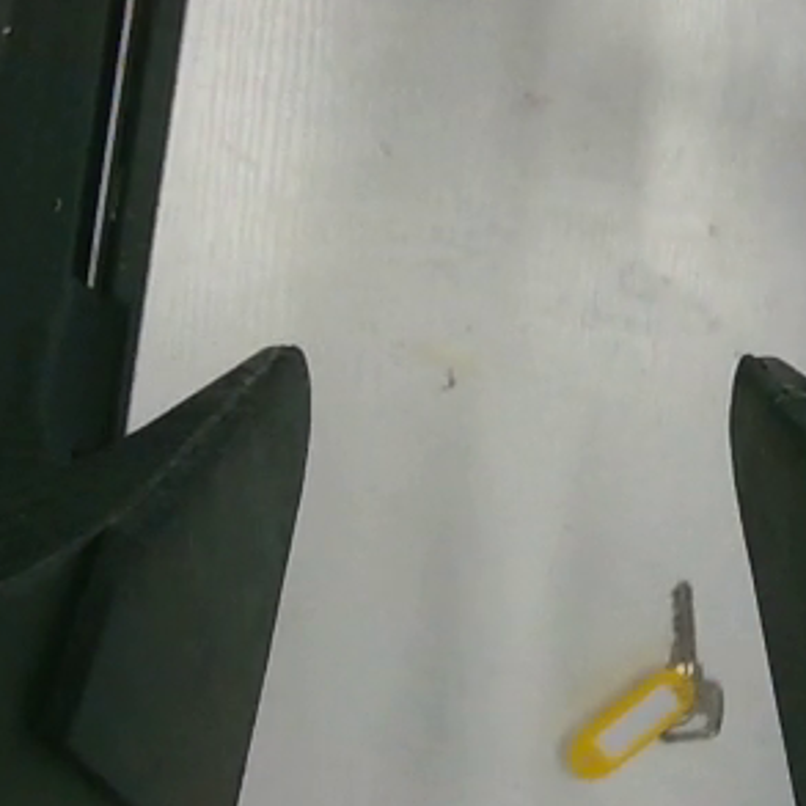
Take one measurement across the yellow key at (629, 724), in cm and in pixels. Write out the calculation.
True size: about 4.9 cm
Edges: (570, 769), (691, 678)
Apparent size = sqrt((691 - 570)^2 + (769 - 678)^2) = 151 px
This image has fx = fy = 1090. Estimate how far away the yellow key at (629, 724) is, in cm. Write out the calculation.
Distance = focal length * true size / apparent size = 1090 * 4.9 / 151 = 35.4 cm
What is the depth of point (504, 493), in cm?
37.2
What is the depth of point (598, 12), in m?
0.39
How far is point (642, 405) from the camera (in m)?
0.38
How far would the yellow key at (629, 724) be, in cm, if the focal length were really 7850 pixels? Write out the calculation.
Distance = focal length * true size / apparent size = 7850 * 4.9 / 151 = 254.7 cm
